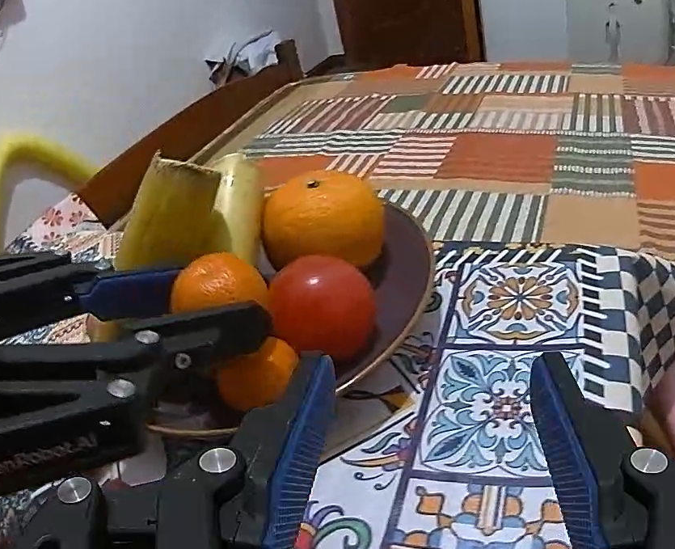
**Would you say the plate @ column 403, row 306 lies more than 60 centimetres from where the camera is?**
No

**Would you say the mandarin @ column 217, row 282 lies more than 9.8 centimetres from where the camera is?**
Yes

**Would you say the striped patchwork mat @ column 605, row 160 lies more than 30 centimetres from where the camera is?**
Yes

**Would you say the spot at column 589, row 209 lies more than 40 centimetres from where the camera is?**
Yes

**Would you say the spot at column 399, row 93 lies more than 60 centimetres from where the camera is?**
Yes

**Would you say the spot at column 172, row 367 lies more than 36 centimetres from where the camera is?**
No

